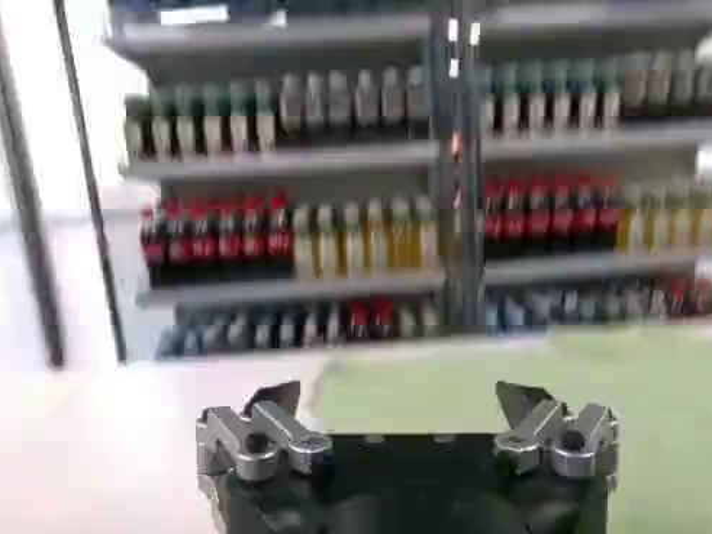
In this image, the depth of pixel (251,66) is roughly 1.3m.
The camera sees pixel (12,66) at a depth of 1.8m.
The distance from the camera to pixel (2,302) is 2.0m.
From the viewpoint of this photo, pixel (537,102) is 1.2m away.
